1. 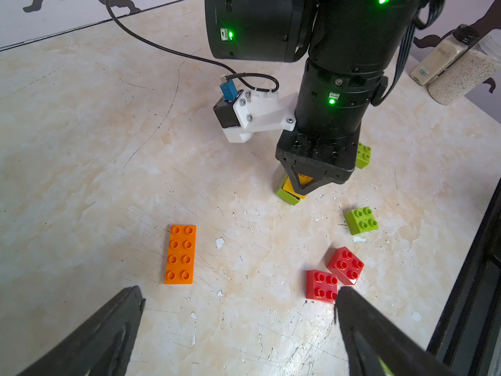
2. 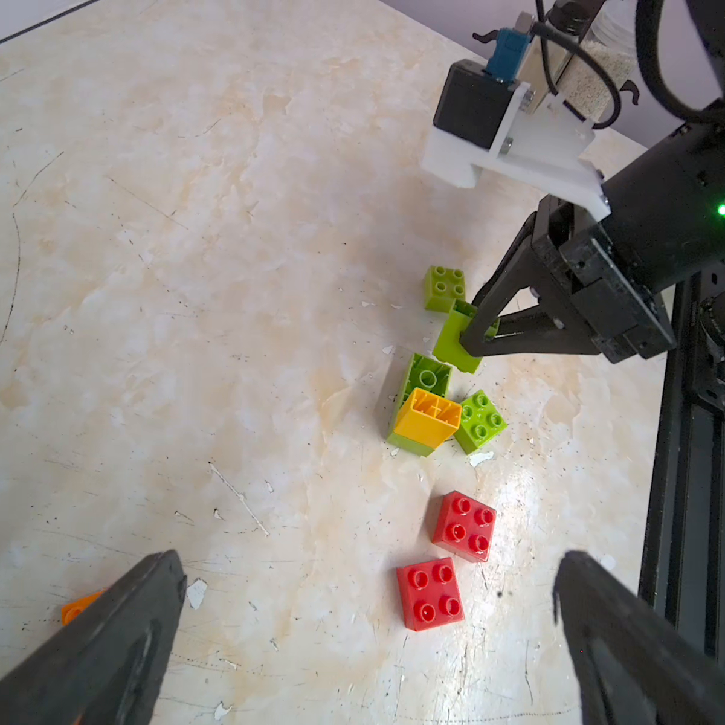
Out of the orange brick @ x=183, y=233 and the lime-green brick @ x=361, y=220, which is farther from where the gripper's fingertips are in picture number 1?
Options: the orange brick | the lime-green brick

the lime-green brick

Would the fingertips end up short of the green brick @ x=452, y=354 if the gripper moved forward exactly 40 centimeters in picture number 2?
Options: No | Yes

No

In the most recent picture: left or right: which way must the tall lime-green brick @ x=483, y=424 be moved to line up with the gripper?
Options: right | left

left

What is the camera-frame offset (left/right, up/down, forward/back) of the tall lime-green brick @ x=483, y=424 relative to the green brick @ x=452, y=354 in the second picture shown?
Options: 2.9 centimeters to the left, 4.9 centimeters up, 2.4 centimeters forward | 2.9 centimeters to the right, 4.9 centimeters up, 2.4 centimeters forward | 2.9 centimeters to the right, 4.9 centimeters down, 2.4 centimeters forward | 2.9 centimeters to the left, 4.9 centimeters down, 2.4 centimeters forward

2.9 centimeters to the right, 4.9 centimeters down, 2.4 centimeters forward

